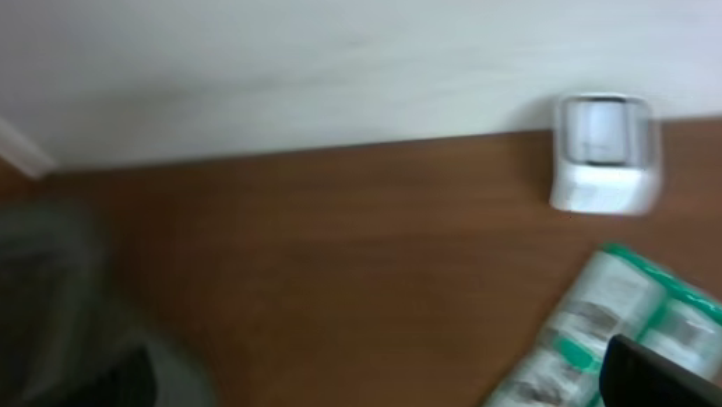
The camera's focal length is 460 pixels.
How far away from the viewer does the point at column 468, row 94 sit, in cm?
Approximately 57.3 cm.
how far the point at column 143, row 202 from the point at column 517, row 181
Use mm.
Approximately 521 mm.
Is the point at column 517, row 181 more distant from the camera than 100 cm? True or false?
False.
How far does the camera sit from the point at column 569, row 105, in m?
Roughly 0.525 m.
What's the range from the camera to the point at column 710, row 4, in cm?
Close to 46.5 cm.
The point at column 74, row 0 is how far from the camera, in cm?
It's about 48.4 cm away.
